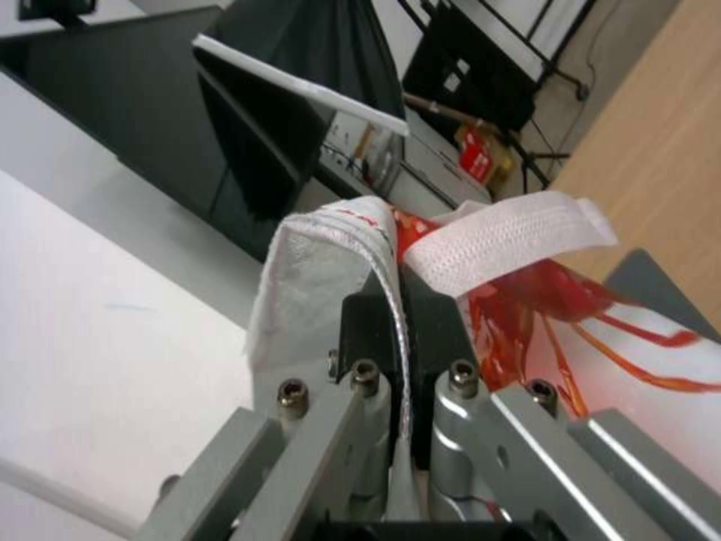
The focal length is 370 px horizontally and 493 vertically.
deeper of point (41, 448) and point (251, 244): point (41, 448)
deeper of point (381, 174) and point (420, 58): point (420, 58)
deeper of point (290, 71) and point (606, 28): point (606, 28)
